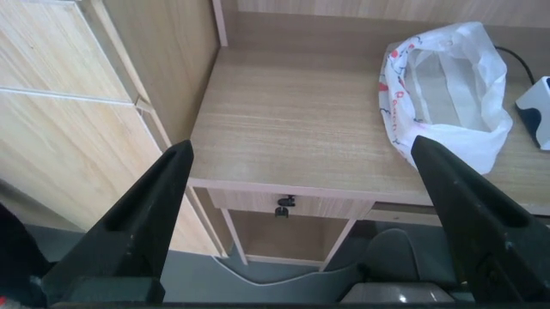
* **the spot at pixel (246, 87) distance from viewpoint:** 21 inches
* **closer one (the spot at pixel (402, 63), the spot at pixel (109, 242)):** The spot at pixel (109, 242)
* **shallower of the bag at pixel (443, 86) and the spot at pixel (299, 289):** The bag at pixel (443, 86)
